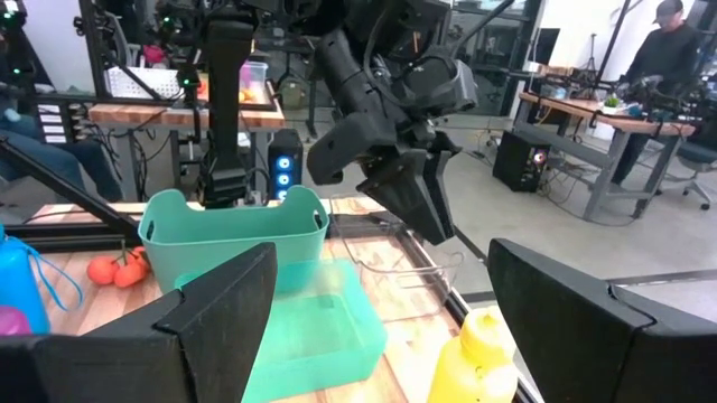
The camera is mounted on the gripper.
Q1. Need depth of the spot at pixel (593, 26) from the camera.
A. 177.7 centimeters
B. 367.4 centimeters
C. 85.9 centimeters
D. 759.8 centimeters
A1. B

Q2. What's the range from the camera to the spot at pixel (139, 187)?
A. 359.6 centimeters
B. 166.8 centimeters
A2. B

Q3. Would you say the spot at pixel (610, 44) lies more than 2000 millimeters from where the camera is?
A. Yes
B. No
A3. A

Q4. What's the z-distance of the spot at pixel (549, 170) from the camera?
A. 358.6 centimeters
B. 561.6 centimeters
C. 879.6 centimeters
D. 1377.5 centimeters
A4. A

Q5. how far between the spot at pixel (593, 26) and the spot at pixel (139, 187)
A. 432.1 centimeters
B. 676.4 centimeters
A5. A

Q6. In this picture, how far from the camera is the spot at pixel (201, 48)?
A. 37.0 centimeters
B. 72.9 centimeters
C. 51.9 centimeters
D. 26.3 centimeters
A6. C

